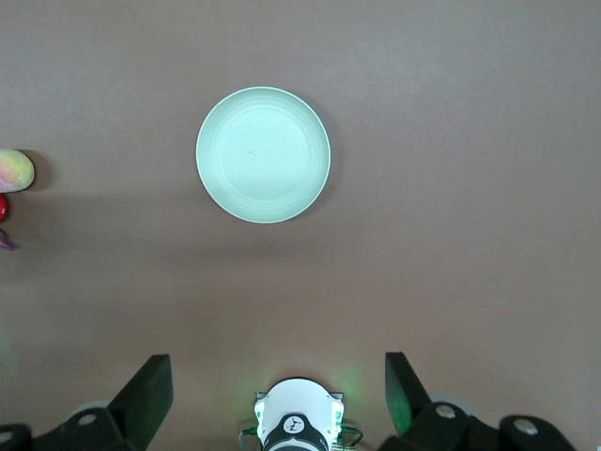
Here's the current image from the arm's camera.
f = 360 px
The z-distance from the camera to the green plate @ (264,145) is 61.7 centimetres.
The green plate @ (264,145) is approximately 22.4 centimetres in width.
